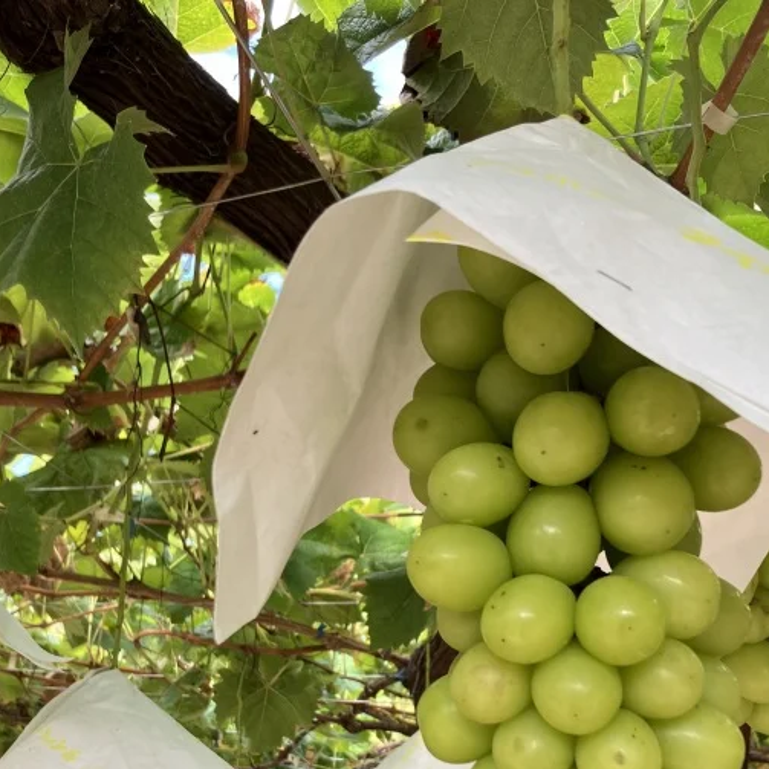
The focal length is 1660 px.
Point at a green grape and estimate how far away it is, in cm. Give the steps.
Pixel: (545, 329)
Opposite edges: (515, 294), (574, 363)
Apparent size = √((574 - 515)² + (363 - 294)²) = 91 px
Physical size ≈ 2.9 cm
Distance = focal length × physical size / apparent size = 1660 × 2.9 / 91 = 52.9 cm
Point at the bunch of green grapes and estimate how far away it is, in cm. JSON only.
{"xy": [535, 583], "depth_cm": 51.7}
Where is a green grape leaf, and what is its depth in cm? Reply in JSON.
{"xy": [54, 227], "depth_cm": 72.6}
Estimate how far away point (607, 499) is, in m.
0.531
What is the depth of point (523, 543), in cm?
52.9
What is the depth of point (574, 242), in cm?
47.8
